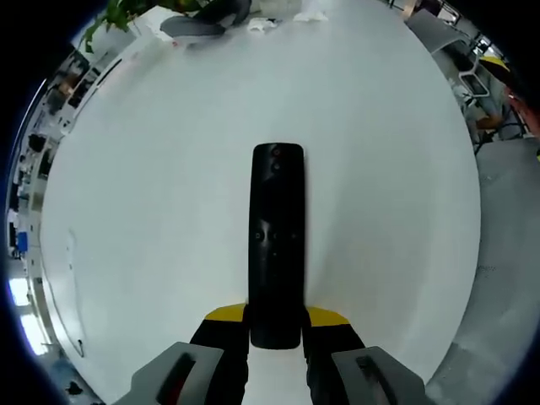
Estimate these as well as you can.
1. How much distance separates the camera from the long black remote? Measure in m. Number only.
0.112
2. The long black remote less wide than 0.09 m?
Yes.
